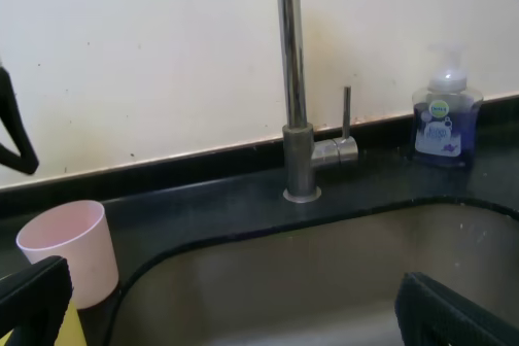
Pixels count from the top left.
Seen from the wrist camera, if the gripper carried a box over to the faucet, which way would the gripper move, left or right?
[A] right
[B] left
[A] right
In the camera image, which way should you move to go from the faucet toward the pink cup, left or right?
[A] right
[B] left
[B] left
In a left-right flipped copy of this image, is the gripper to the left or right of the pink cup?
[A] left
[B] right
[A] left
